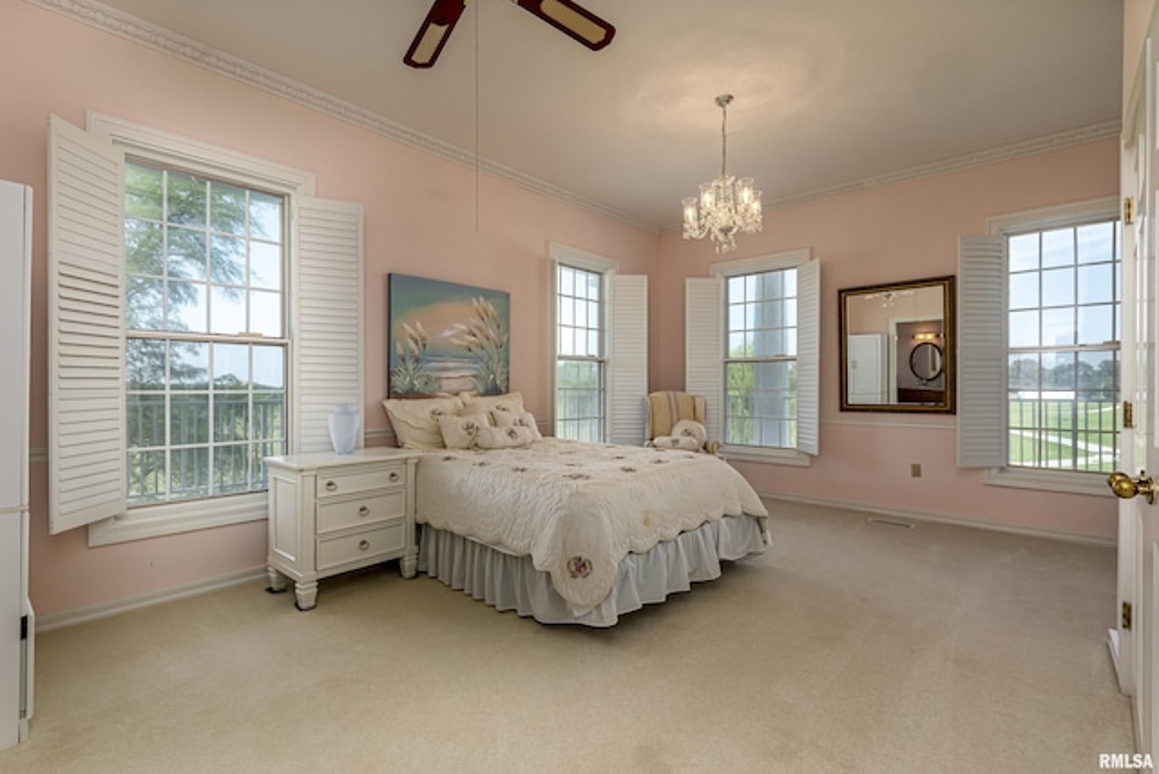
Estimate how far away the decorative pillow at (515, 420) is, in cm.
403.1
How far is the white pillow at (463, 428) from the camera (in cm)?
374.1
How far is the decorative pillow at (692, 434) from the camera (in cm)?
521.5
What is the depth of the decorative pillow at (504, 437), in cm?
376.1
